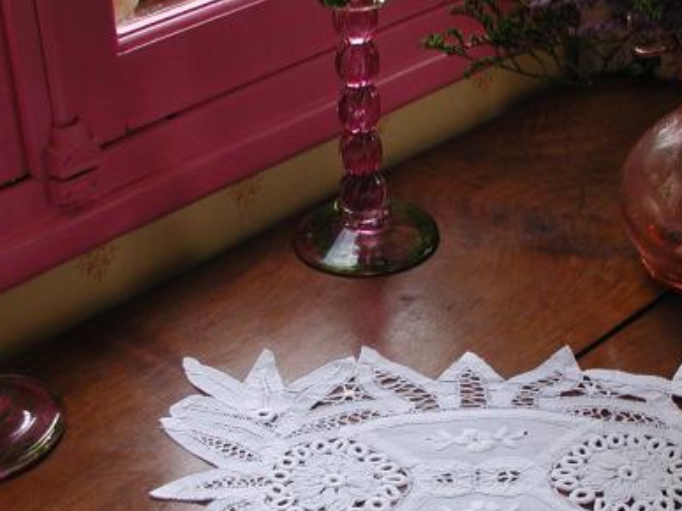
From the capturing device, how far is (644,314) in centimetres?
121

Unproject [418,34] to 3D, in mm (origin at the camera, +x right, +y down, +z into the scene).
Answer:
(86, -244, 1511)

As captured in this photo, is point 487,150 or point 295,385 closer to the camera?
point 295,385

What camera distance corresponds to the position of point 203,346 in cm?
119

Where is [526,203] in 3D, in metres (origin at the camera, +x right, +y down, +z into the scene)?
(0.19, -0.05, 1.41)

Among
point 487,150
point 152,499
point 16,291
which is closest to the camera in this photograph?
point 152,499

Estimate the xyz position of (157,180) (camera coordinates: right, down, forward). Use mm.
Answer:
(-170, -69, 1273)

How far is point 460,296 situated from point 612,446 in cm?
26

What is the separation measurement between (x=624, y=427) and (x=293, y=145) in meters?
0.50

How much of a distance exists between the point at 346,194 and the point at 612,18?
1.22 ft

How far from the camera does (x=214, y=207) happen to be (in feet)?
4.41

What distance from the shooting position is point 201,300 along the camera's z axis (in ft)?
4.14

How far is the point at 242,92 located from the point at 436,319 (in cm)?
31

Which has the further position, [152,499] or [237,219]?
[237,219]

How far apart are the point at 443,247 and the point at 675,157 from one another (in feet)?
0.83

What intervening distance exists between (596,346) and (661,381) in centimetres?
7

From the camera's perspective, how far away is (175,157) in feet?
4.23

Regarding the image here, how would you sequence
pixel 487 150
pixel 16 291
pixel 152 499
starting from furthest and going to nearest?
pixel 487 150 > pixel 16 291 > pixel 152 499

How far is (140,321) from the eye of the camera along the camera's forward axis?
4.05 feet

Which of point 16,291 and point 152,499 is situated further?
point 16,291

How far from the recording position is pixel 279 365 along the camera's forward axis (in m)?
1.15

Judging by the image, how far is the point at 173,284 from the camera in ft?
4.25

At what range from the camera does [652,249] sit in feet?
4.05
